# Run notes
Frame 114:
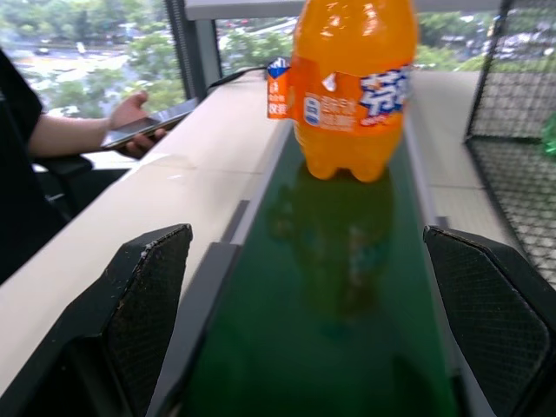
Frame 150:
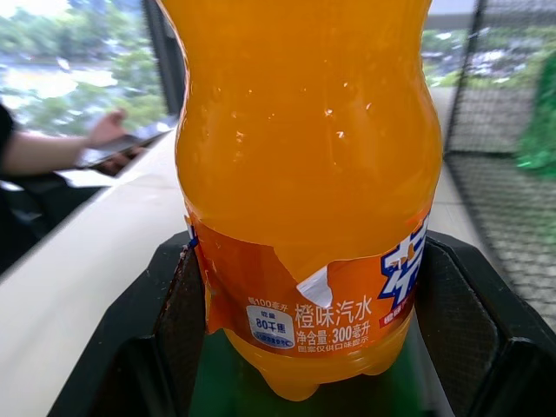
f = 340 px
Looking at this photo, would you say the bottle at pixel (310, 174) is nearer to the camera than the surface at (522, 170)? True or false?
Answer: True.
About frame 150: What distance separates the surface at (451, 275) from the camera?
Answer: Around 0.07 m.
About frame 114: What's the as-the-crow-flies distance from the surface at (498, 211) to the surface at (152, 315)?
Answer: Around 0.28 m.
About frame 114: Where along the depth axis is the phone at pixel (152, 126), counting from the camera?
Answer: Around 0.54 m.
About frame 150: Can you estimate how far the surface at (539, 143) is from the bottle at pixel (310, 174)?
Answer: Around 0.36 m.
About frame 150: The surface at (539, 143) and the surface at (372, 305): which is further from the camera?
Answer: The surface at (539, 143).
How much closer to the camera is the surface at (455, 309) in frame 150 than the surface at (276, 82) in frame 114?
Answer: 0.14 m.
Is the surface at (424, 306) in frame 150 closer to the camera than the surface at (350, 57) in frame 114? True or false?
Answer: True.
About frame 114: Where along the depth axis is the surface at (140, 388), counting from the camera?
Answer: Around 0.07 m.
